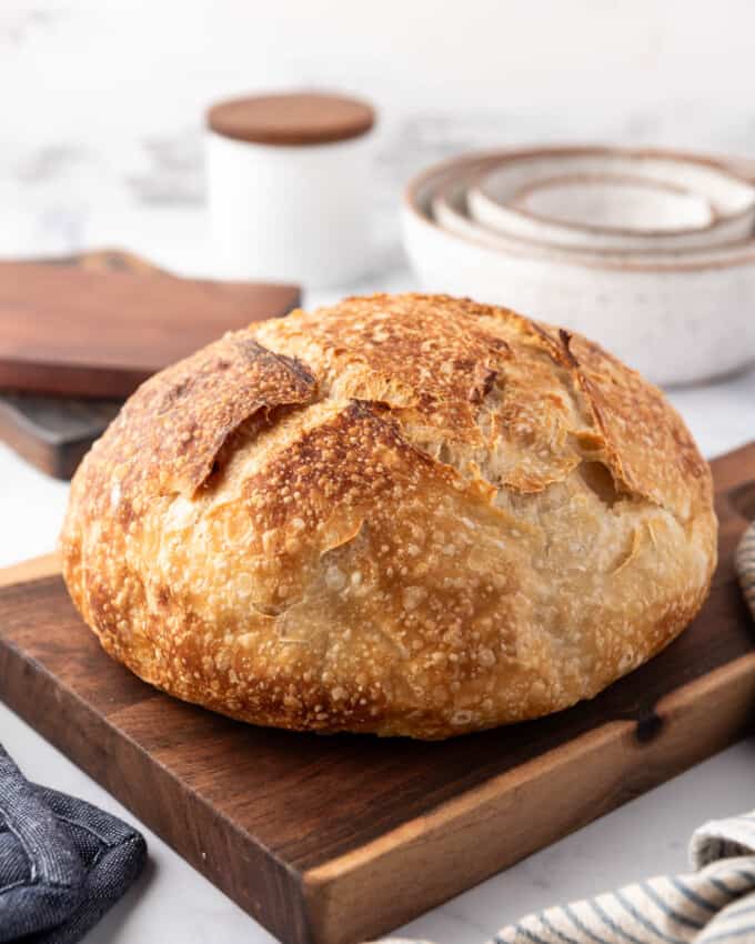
the wooden jar lid distance from lens:
1.259 m.
depth to the white ceramic jar:
1.259 m.
the spot at pixel (359, 252)-the spot at pixel (406, 686) closer to camera:
The spot at pixel (406, 686).
the golden brown crust near (391, 522) / the spot at pixel (406, 686) distance:
0.062 m.
the golden brown crust camera range:
0.806 m.
the spot at pixel (422, 579) distance to camera:
0.802 m.
